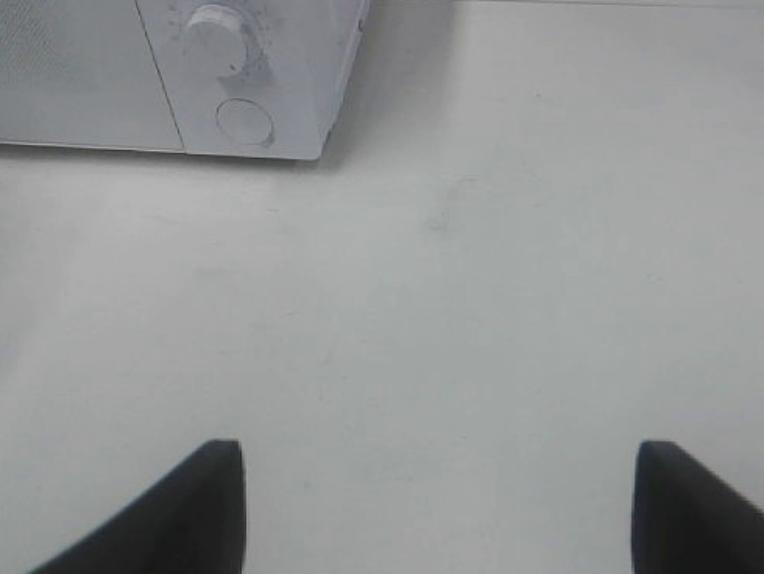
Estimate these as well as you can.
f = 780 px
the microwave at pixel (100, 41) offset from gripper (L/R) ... left 19.6 centimetres
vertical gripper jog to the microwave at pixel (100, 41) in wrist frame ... up 4.4 centimetres
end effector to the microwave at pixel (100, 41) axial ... 39.6 centimetres
